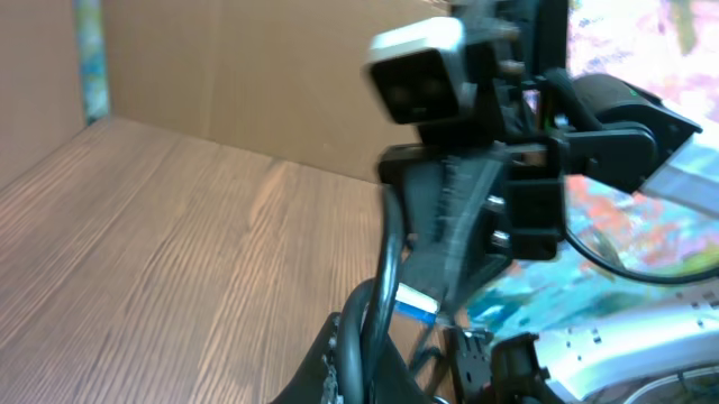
> Depth ordering question: the surface at (174, 346) in front of the surface at (81, 226) relative to the camera? Format: JSON
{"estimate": true}
> The surface at (660, 139) and the surface at (338, 164): which one is nearer to the camera? Format: JSON
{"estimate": "surface at (660, 139)"}
> The surface at (660, 139) to the surface at (174, 346), how far in mm? Format: JSON
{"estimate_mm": 545}
> What's the range from the camera to the surface at (466, 301) in mm? Format: JSON
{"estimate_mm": 161}
> How far does the surface at (81, 226) sit from the surface at (394, 20) in mm? Format: JSON
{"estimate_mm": 651}
> Tell me whether the surface at (394, 20) is closer to the camera than the surface at (347, 121). Format: JSON
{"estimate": true}
